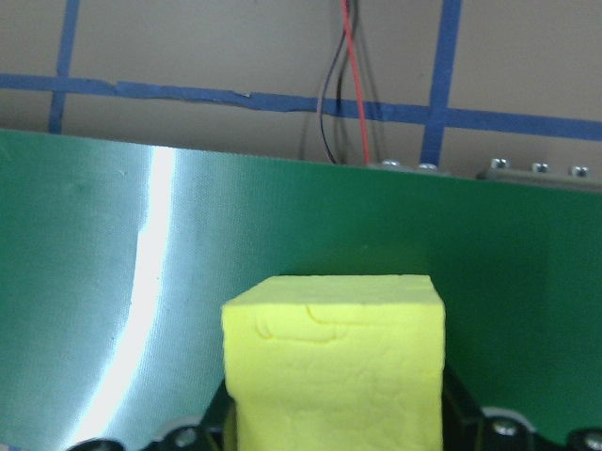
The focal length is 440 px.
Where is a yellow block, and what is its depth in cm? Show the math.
Location: (333, 357)
Opposite edges: (225, 363), (443, 363)
Size in the image = 443 - 225 = 218 px
Actual size ≈ 6.4 cm
Distance from the camera = focal length · actual size / size in the image = 440 · 6.4 / 218 = 12.9 cm
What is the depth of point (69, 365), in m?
0.20
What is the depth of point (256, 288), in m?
0.15
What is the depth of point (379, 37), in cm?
24.0
